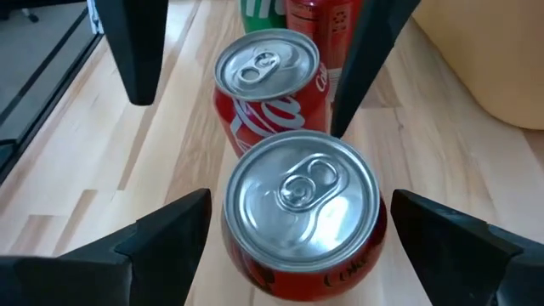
left or right for the red can @ <321, 18>
Format: JSON

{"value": "right"}

Along the approach axis only, how far from the fingertips to the red can @ <321, 18> (mm)? Format: JSON

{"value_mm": 128}

Which one, up or down in the camera frame, makes the tool point straight at the red can @ <321, 18>? Format: JSON

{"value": "up"}

